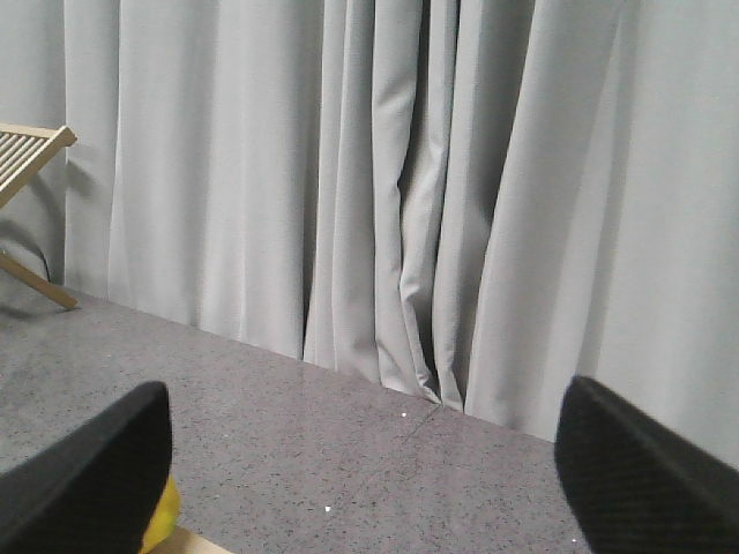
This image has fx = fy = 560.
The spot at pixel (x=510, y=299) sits 60 centimeters from the camera.
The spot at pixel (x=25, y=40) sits 91 centimeters from the camera.
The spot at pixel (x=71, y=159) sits 90 centimeters from the camera.
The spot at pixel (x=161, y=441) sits 11 centimeters from the camera.
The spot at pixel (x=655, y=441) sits 9 centimeters from the camera.
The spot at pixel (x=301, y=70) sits 70 centimeters from the camera.
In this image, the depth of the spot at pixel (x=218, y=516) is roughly 46 centimeters.
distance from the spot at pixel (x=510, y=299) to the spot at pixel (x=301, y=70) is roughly 38 centimeters
